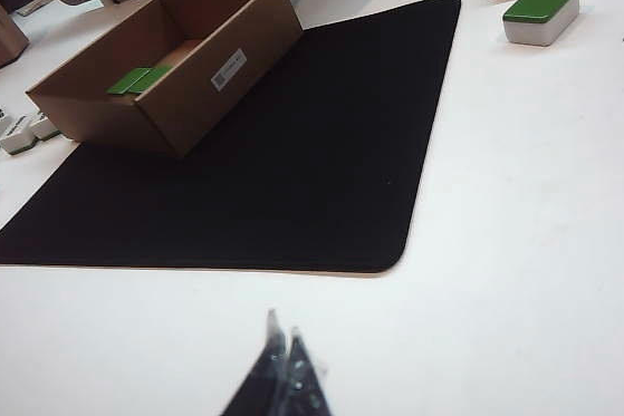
<question>After a 22 centimeters push forward along its pointing axis, is the end effector still shy of the paper box near x=182, y=66?</question>
<answer>Yes.</answer>
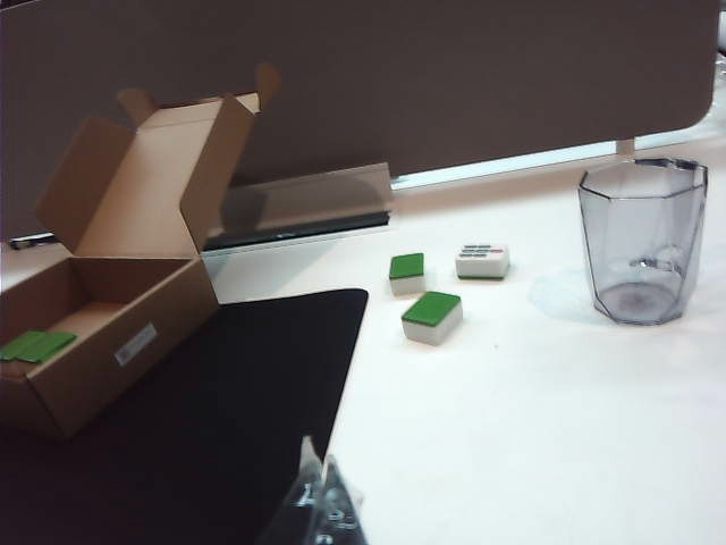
<question>After a 62 centimeters push forward along its pointing axis, is the end effector still shy of the face-up tile?</question>
<answer>No.</answer>
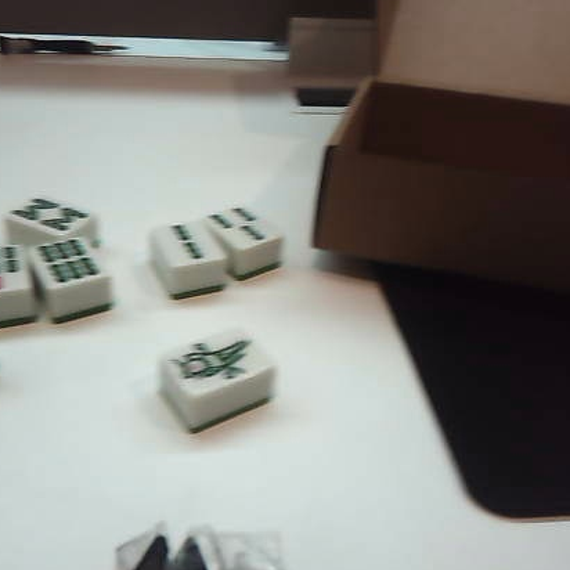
<question>After a 30 centimeters push forward along its pointing axis, is the end effector still shy of the white-faced tile?</question>
<answer>No.</answer>
